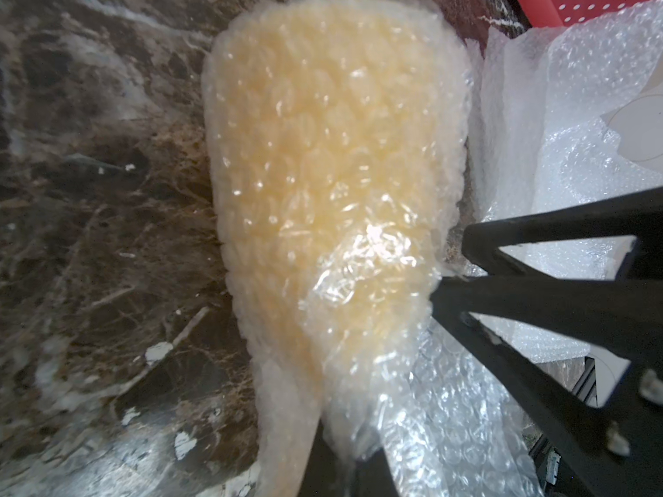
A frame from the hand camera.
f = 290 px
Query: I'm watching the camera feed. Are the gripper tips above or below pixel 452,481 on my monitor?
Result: above
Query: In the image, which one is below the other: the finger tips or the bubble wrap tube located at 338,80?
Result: the finger tips
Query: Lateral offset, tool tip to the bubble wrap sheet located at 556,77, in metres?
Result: 0.168 m to the right
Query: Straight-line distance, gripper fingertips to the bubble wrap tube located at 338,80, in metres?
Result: roughly 0.091 m
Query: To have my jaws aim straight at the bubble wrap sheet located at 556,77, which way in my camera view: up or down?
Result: up
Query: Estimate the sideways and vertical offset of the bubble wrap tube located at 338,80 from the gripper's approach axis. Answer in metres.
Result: 0.002 m to the left, then 0.090 m up
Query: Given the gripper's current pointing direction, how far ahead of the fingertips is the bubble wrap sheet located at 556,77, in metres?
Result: roughly 0.202 m
